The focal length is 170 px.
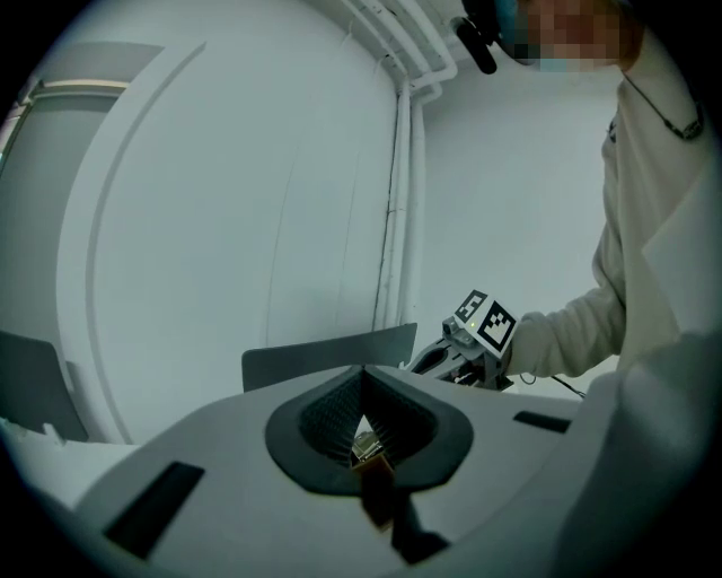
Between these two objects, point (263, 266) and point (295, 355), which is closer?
point (295, 355)

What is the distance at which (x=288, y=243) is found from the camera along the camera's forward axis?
0.48 metres

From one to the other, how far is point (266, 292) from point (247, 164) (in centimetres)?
36.8

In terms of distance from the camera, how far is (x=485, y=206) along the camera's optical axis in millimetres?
880

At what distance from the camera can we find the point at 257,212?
0.40 meters

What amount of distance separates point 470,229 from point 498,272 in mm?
311

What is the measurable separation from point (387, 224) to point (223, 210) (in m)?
0.69

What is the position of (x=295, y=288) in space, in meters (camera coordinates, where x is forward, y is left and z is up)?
(0.514, 0.210, -0.006)

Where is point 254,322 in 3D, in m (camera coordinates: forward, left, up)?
(0.428, 0.302, -0.101)

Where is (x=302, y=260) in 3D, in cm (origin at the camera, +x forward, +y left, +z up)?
(52.4, 18.8, 8.4)

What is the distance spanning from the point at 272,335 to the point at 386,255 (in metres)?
0.59

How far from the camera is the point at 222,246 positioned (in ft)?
1.15

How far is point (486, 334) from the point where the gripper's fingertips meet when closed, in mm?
166

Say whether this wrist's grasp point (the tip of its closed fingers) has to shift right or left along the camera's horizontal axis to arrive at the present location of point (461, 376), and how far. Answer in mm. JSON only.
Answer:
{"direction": "right", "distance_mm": 132}

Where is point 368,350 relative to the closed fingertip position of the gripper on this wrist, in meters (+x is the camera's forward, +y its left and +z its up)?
(0.495, -0.016, -0.183)

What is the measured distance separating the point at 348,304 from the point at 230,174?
58.5cm

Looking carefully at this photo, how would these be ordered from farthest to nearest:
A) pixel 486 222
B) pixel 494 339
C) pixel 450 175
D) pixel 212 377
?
pixel 450 175 > pixel 486 222 > pixel 212 377 > pixel 494 339

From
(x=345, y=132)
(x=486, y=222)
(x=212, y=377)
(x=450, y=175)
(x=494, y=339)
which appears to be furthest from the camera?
(x=450, y=175)

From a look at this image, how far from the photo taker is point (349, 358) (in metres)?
0.54

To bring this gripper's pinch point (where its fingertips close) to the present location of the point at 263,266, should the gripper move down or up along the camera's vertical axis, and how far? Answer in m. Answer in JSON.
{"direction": "up", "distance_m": 0.108}

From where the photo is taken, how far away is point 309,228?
0.53 metres

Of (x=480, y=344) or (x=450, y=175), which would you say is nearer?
(x=480, y=344)

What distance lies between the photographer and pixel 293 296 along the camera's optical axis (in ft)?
1.69

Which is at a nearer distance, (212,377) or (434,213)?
(212,377)

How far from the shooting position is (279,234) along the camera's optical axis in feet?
1.50

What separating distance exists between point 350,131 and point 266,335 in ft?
2.84

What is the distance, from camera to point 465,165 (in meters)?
0.96
